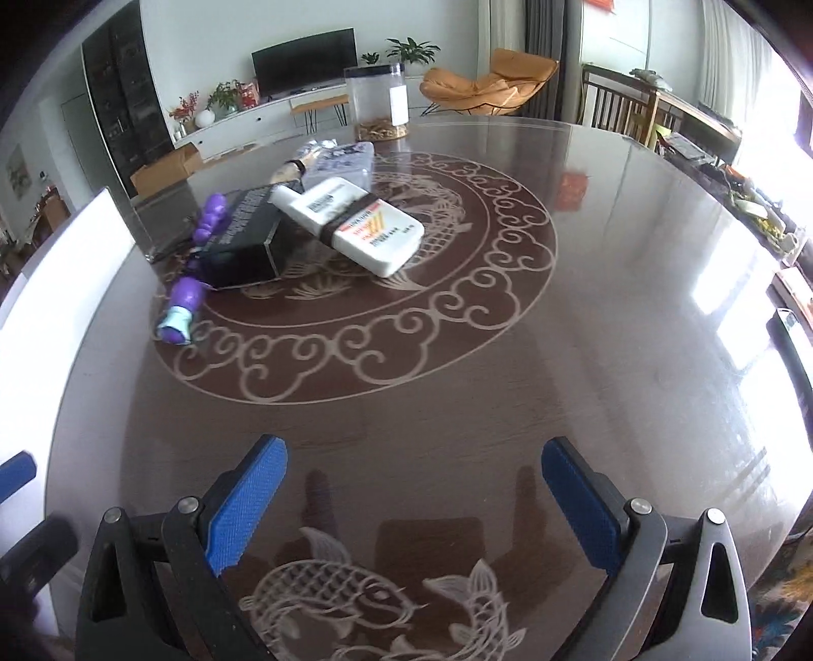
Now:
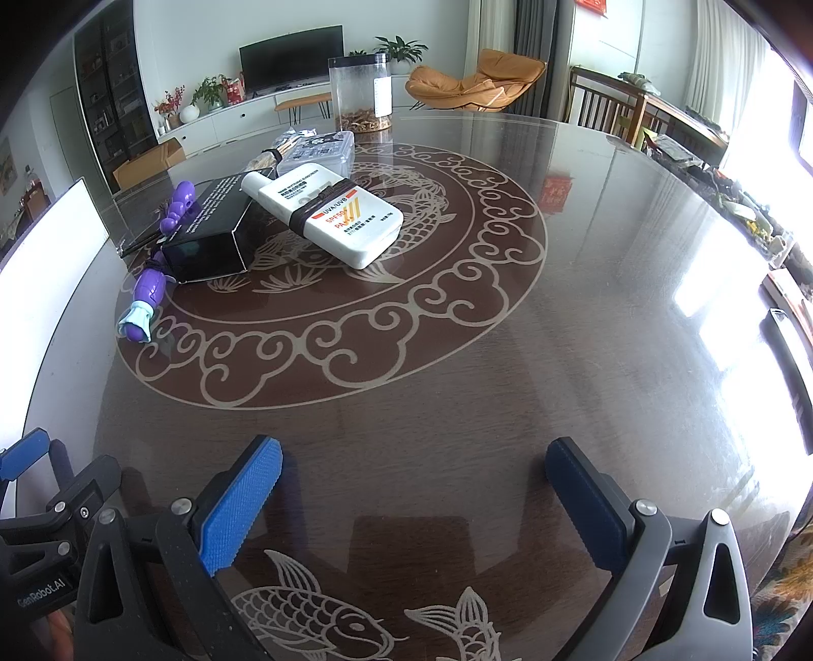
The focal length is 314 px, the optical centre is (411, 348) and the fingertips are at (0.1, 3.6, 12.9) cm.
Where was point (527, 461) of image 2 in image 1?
[536, 448]
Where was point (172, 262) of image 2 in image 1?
[207, 270]
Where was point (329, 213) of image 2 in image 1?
[355, 226]
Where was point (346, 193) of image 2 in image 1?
[370, 207]
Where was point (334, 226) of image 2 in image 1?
[361, 238]
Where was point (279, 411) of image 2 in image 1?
[315, 405]
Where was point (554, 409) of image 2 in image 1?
[562, 402]
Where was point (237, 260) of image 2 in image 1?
[270, 269]
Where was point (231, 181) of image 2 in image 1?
[259, 193]
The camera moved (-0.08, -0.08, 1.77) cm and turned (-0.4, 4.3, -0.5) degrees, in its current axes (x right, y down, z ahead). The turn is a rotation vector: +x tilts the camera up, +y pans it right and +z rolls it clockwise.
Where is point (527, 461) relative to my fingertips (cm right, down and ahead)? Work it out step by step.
Match in image 1: (536, 448)
Lens distortion: too large to triangulate
Depth ~ 11.9 cm
Right of the camera ~ 4.9 cm
Down from the camera ~ 4.7 cm
From the fingertips = (right, down, depth) - fingertips = (4.9, 4.7, 11.9) - (0.1, 3.6, 12.9) = (4.8, 1.1, -1.0) cm
Is that point where the fingertips would close? maybe
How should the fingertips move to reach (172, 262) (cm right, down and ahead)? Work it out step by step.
Match in image 1: (207, 270)
Lens distortion: too large to triangulate
Depth ~ 16.2 cm
Right of the camera ~ -16.3 cm
Down from the camera ~ -5.9 cm
From the fingertips = (right, down, depth) - fingertips = (-16.3, -5.9, 16.2) - (0.1, 3.6, 12.9) = (-16.4, -9.5, 3.3) cm
Is that point where the fingertips would close? no
